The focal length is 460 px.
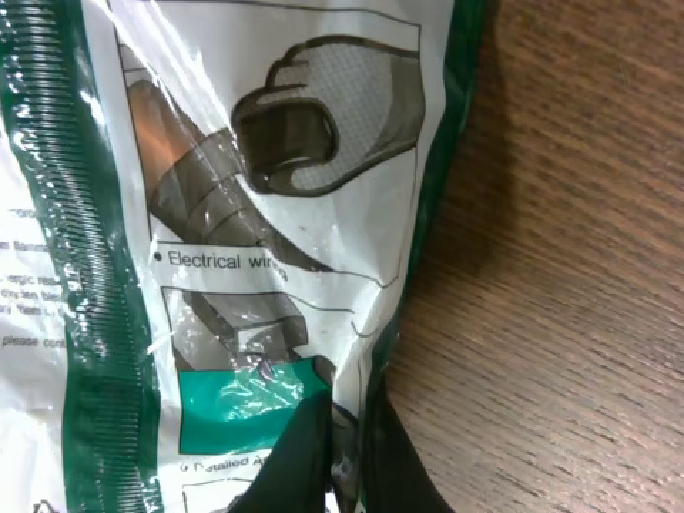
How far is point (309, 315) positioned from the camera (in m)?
0.084

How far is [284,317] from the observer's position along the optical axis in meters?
0.085

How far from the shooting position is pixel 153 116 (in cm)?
7.8

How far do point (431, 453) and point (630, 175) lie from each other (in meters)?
0.064

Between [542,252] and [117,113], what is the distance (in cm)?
7.6

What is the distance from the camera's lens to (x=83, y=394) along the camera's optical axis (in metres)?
0.099

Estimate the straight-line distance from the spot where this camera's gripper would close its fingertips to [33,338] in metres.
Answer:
0.068

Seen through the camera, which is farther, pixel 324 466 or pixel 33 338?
pixel 33 338

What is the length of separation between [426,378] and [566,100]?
5.4 centimetres

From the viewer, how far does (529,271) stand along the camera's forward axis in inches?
3.10

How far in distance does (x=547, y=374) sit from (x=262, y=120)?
0.218 feet

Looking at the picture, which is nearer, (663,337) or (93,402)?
(663,337)

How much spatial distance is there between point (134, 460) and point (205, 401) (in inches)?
0.92

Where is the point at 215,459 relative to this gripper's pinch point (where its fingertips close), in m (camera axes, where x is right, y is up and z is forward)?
(-0.026, -0.008, 0.002)

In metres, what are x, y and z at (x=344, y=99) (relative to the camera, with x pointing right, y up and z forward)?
(0.000, 0.024, 0.071)

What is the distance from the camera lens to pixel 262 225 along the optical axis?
79mm

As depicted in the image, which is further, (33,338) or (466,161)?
(33,338)

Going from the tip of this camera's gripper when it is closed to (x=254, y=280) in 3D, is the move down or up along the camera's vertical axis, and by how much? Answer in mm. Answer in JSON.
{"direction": "up", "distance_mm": 30}

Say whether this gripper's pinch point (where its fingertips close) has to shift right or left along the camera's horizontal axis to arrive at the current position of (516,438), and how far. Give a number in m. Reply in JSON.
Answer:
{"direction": "right", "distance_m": 0.034}

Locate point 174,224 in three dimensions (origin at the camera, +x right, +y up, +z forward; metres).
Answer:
(-0.030, 0.006, 0.083)

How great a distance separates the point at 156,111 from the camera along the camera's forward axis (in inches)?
3.06

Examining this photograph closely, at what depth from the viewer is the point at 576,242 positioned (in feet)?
0.248

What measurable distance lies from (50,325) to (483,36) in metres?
0.100

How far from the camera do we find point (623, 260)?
0.075m

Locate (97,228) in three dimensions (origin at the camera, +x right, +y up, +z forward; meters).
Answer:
(-0.046, 0.005, 0.086)
